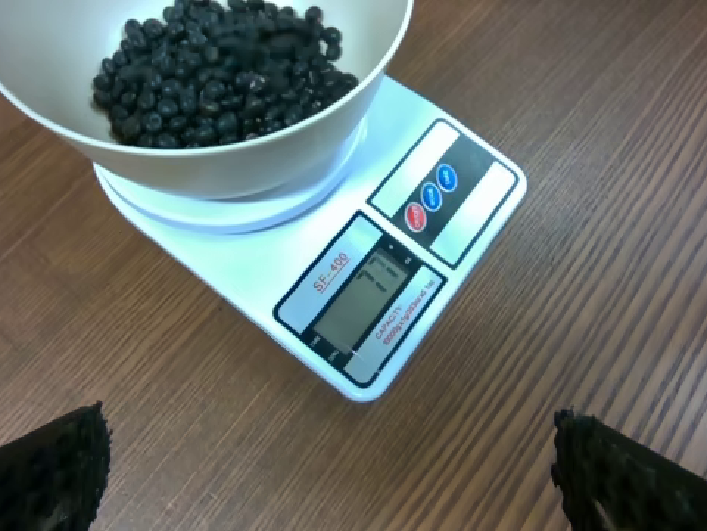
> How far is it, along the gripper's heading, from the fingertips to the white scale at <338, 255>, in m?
0.138m
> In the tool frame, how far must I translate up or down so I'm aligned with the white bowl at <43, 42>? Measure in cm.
6.9cm up
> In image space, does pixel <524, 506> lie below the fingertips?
yes
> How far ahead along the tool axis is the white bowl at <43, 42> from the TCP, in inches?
6.2in
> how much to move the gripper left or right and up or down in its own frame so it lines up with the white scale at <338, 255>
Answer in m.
0.001m to the left; 0.024m down
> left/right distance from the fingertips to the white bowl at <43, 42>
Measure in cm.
13.0cm to the left
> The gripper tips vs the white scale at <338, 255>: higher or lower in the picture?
lower
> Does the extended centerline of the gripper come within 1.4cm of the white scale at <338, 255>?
no
